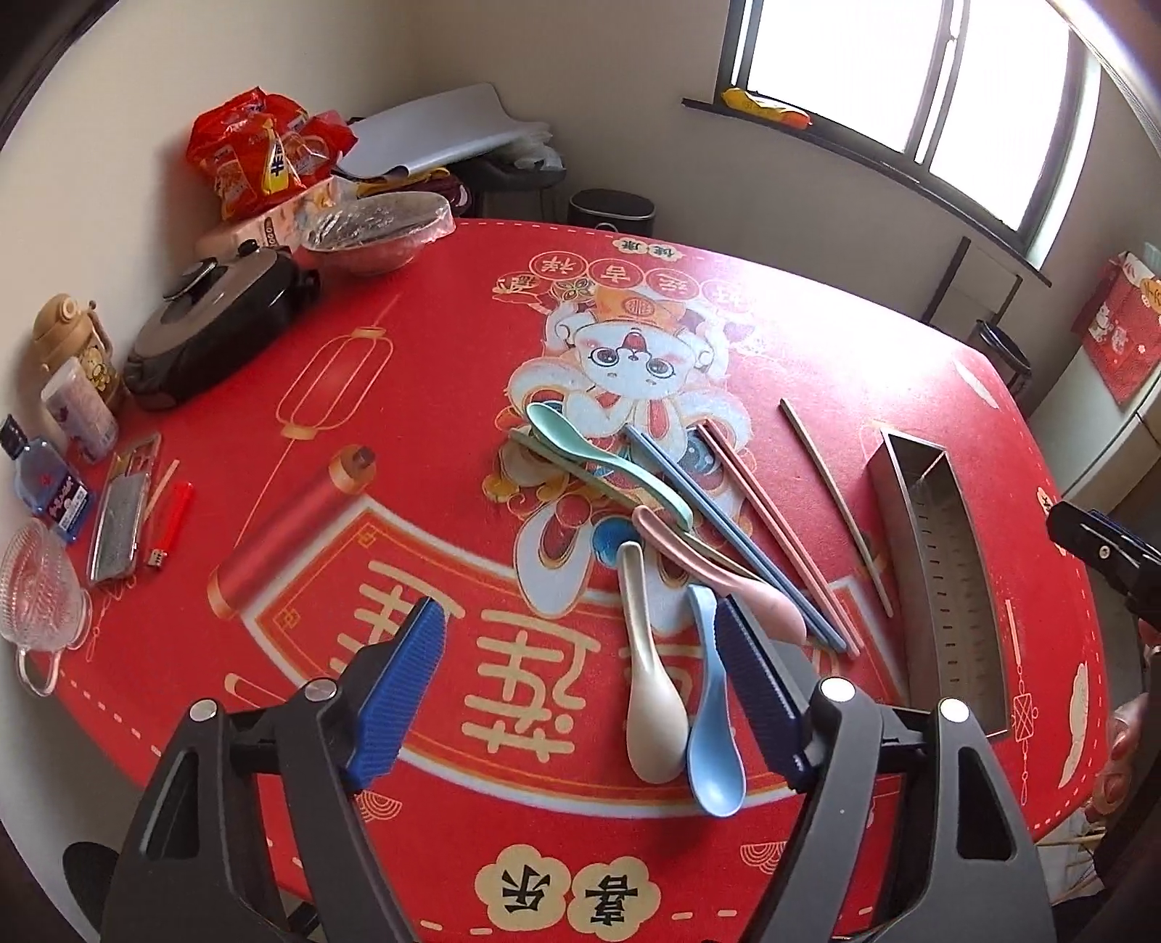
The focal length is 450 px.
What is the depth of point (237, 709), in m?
0.20
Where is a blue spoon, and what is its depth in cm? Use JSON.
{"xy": [715, 771], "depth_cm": 19.9}
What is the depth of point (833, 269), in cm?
115.8
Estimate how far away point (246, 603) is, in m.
0.24
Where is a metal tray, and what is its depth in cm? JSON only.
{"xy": [949, 610], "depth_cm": 27.2}
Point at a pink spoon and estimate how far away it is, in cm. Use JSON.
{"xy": [780, 616], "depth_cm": 25.2}
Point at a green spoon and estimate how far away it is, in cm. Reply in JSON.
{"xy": [546, 421], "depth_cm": 32.9}
